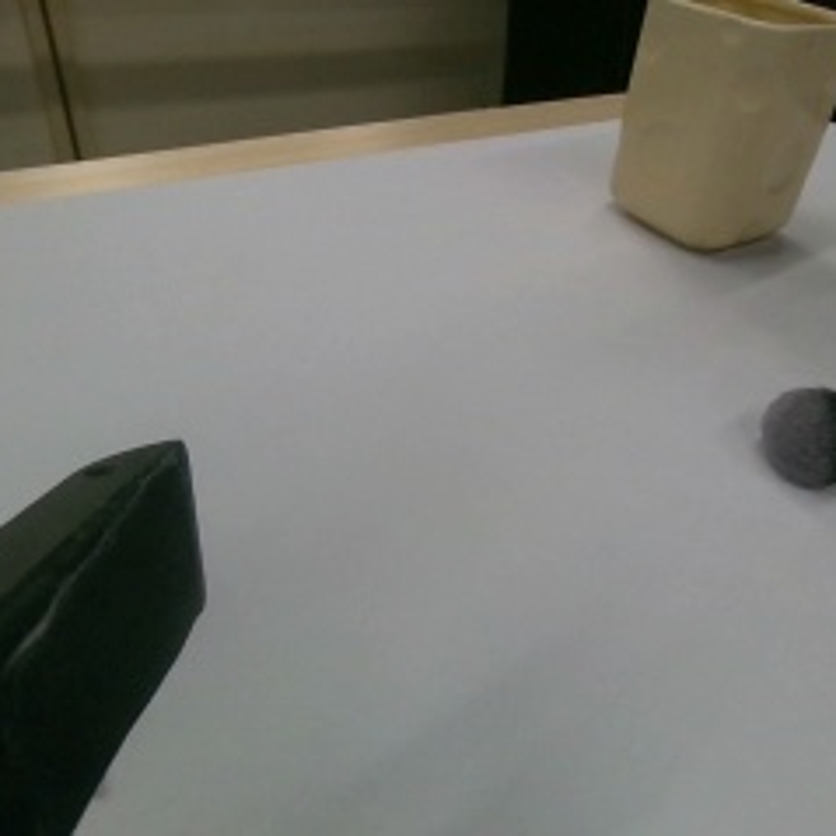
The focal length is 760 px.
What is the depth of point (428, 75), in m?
1.710
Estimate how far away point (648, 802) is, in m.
0.171
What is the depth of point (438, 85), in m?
1.742
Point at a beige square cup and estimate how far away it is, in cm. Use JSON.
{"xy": [739, 61], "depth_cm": 32.8}
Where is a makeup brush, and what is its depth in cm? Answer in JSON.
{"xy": [827, 438], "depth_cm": 24.7}
